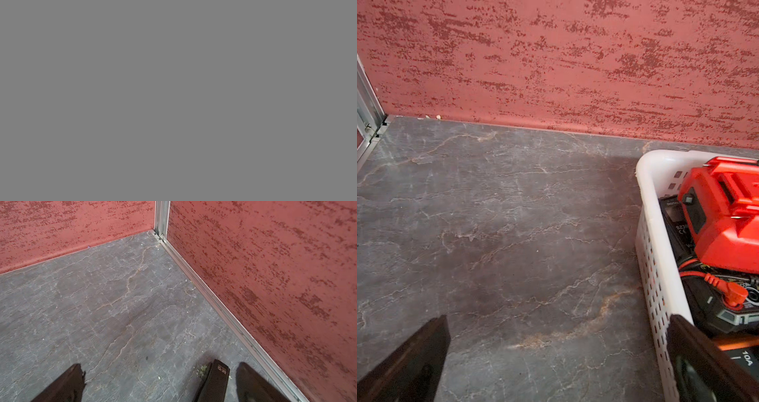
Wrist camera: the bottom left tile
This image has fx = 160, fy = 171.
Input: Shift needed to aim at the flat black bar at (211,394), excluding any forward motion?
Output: 75 millimetres to the right, 139 millimetres down.
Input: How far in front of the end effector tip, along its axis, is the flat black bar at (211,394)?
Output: ~70 millimetres.
